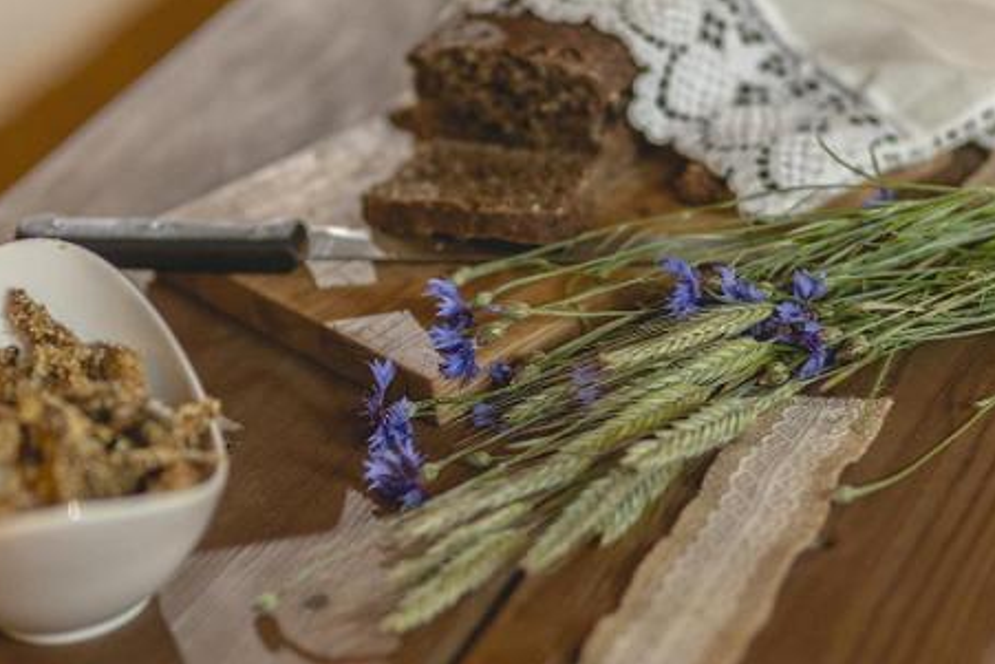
| the knife distance from viewpoint | 40 inches. |
